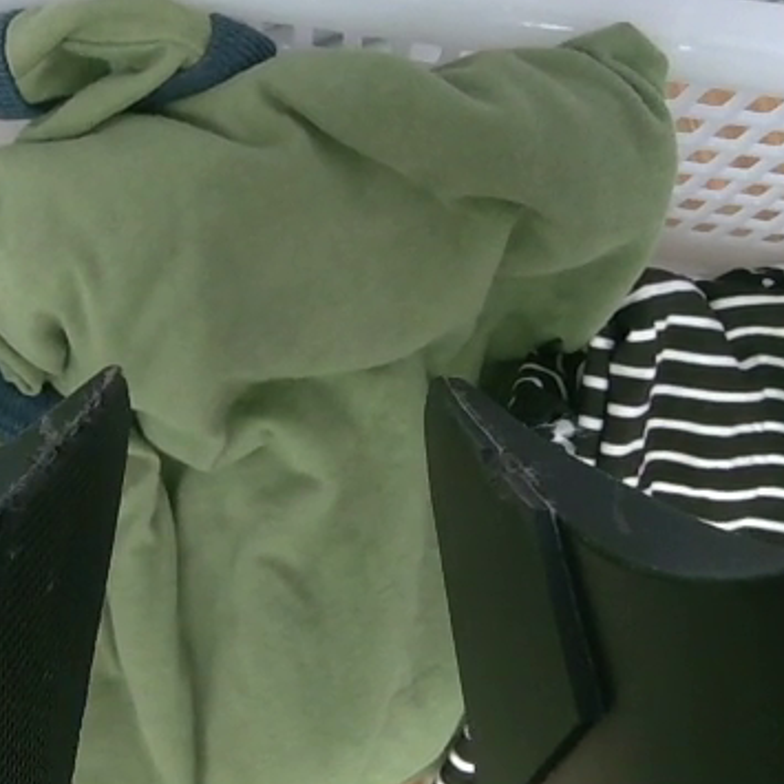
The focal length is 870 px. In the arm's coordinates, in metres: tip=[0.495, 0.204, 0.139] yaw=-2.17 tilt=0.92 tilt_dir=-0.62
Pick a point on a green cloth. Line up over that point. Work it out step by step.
Green cloth: at (336, 230)
Where the gripper would land: (280, 385)
Offset right in the picture: about 0.011 m
Offset up in the picture: about 0.032 m
Picture right, in the arm's axes = (cos(yaw), sin(yaw)) = (cos(-2.17), sin(-2.17)) = (-0.564, -0.826)
Picture up, in the arm's axes = (-sin(yaw), cos(yaw)) = (0.826, -0.564)
Move = offset right * picture right + offset up * picture up = 0.011 * (-0.564, -0.826) + 0.032 * (0.826, -0.564) = (0.020, -0.027) m
Target = tip + move = (0.495, 0.204) + (0.020, -0.027) = (0.515, 0.177) m
Distance to move = sqrt(0.020^2 + (-0.027)^2) = 0.034 m
Lined up to begin with (within 0.02 m)? 0.034 >= 0.02, so no
